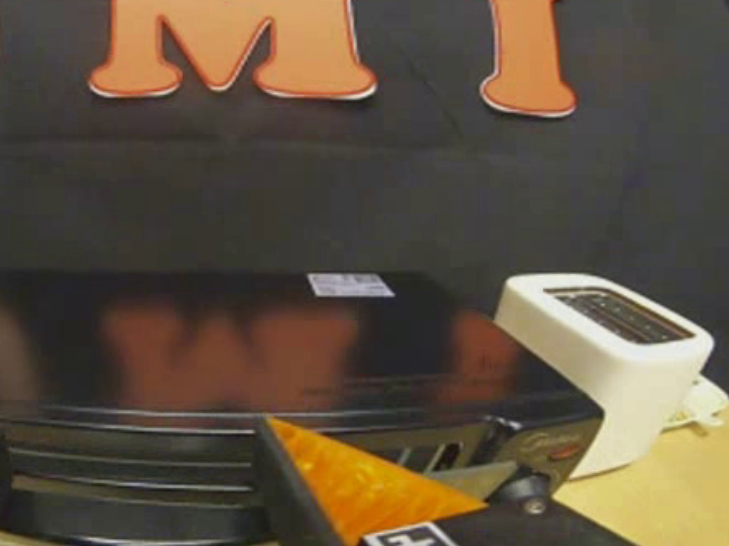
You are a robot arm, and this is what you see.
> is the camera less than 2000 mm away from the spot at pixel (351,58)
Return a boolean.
True
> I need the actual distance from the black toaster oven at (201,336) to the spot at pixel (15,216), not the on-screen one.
520 mm
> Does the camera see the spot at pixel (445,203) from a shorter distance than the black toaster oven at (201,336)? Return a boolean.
False
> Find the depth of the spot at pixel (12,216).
604 mm
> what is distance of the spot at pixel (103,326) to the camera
257 mm
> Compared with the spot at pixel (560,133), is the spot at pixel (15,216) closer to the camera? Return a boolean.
True
